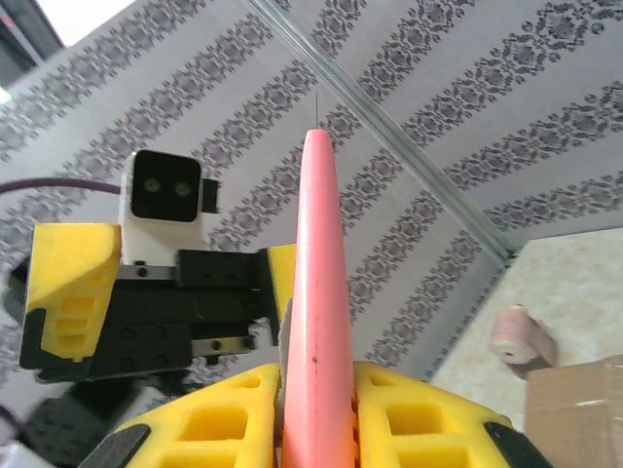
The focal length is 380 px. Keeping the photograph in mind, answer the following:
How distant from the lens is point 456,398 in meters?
0.07

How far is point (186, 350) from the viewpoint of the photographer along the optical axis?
0.673 ft

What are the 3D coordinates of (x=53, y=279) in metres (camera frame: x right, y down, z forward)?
(-0.090, 0.014, 0.132)

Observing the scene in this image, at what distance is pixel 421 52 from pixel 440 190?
31.8 cm

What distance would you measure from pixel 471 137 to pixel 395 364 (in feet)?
1.59

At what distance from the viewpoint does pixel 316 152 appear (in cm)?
11.4

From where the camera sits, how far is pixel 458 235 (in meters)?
0.89

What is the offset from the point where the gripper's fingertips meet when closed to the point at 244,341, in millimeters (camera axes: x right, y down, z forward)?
(-42, 29, 144)

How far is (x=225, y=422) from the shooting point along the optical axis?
7.2 centimetres

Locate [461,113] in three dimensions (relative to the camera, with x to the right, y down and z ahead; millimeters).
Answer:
(278, -230, 706)

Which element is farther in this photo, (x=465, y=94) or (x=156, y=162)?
(x=465, y=94)

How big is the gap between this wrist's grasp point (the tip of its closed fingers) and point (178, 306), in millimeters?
144

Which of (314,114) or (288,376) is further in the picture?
(314,114)

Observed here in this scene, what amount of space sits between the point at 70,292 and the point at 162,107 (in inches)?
27.69

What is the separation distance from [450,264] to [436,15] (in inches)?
20.20

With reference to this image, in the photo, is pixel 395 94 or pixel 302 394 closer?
pixel 302 394

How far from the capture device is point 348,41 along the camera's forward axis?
2.512 feet

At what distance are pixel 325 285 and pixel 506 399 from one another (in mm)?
611

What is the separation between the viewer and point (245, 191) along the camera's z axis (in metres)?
0.77

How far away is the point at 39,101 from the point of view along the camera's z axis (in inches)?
27.14

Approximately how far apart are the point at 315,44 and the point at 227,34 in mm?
189

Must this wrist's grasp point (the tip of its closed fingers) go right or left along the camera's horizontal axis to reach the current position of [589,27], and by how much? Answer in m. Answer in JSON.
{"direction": "right", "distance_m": 0.344}

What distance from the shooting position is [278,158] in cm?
79.9

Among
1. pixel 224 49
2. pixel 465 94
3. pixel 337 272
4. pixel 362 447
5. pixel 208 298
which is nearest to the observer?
pixel 362 447

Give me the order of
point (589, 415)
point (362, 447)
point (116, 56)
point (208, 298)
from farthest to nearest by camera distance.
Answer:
point (116, 56)
point (589, 415)
point (208, 298)
point (362, 447)

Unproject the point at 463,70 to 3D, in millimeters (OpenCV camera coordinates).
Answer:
(255, -280, 637)

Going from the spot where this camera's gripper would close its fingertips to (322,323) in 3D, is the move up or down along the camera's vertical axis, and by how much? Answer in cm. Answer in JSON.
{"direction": "up", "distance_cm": 1.8}
